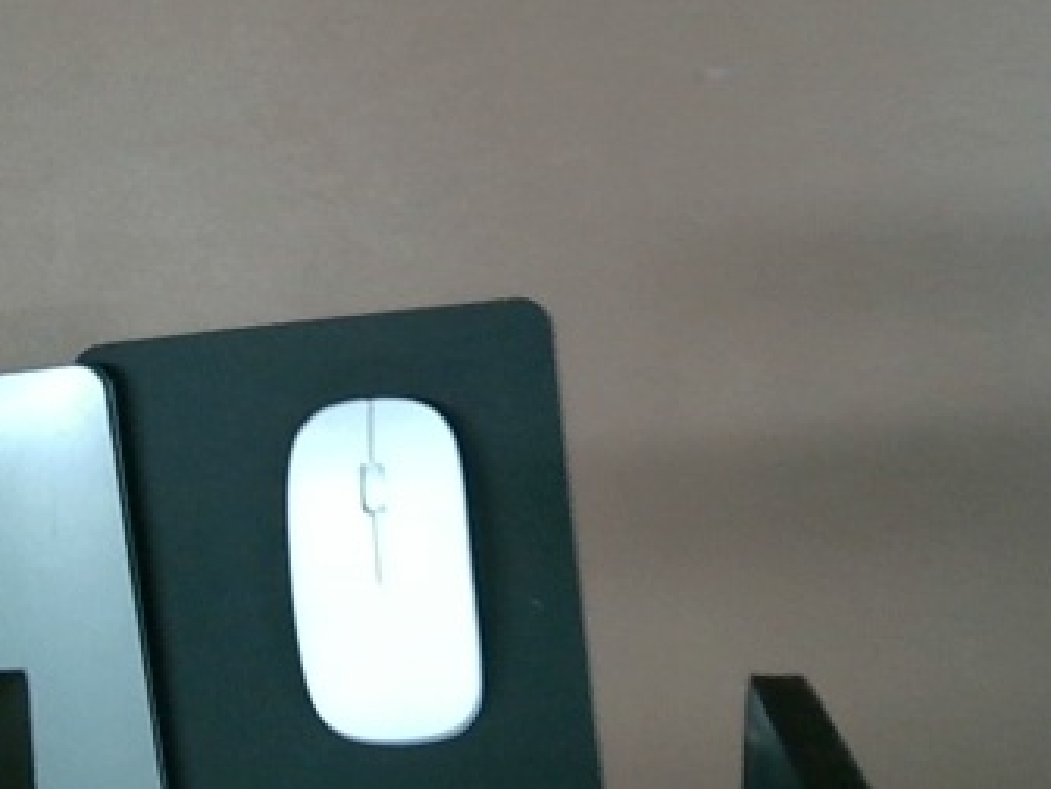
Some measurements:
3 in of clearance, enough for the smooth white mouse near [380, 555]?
Yes.
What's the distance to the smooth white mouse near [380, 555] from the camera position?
Around 39.5 cm.
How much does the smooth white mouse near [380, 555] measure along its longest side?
Around 11.4 cm.
